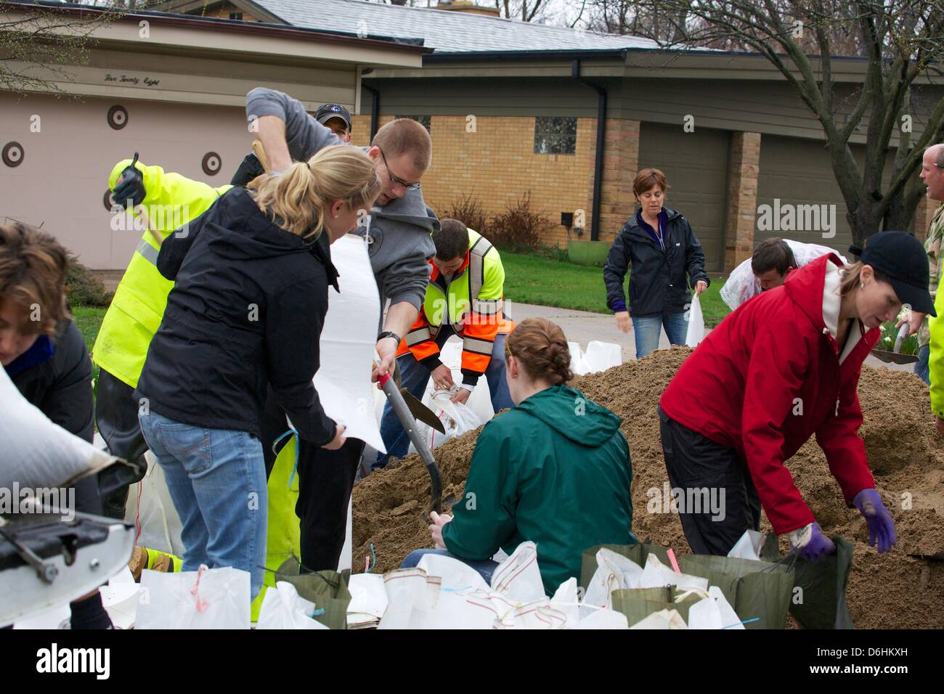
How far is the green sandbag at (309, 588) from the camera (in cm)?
278.7
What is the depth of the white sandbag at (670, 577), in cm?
283.4
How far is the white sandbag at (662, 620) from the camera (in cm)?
258.6
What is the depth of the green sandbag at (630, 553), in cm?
303.5
